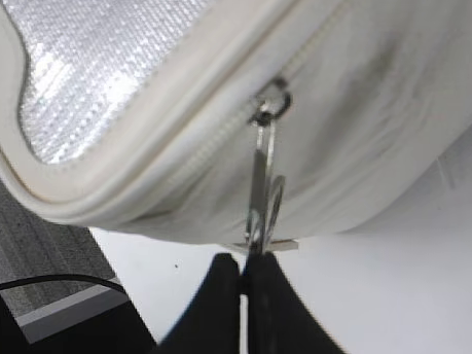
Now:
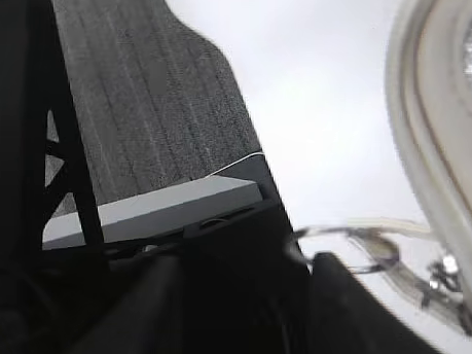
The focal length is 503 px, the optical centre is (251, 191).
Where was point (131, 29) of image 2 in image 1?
hidden
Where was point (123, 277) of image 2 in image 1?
[39, 348]
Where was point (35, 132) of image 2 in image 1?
out of view
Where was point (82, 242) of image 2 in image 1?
out of view
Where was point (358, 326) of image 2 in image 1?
on the gripper
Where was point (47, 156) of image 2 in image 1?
out of view
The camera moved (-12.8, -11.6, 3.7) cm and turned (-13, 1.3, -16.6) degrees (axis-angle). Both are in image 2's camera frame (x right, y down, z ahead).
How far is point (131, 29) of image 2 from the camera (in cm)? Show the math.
In image 1: hidden, so can't triangulate
Depth by eye ≈ 126.2 cm
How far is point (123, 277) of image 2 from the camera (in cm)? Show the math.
In image 1: (39, 348)
Lens distortion: small
With the camera's turn undone = (39, 348) rotated by (13, -1.3, 16.6) degrees = (13, 165)
Disparity in y = 165 - 277 = -112 px
Pixels from centre = 165 - 191 = -26 px
Depth = (focal length * move down - pixels from centre * move ahead) / disparity = (503 * (-11.6) - (-26) * 3.7) / (-112) = (-5834.8 - (-96.2)) / (-112) = -5738.6 / (-112) = 51.2 cm
